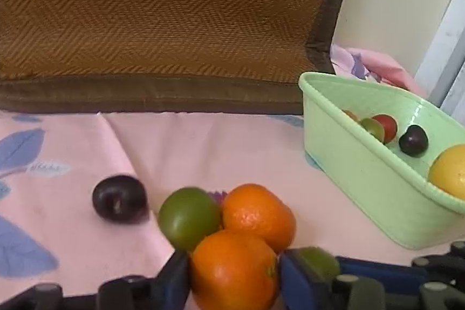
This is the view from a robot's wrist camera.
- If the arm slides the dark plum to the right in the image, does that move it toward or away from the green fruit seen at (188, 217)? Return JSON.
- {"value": "toward"}
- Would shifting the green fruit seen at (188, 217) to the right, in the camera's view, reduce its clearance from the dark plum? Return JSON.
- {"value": "no"}
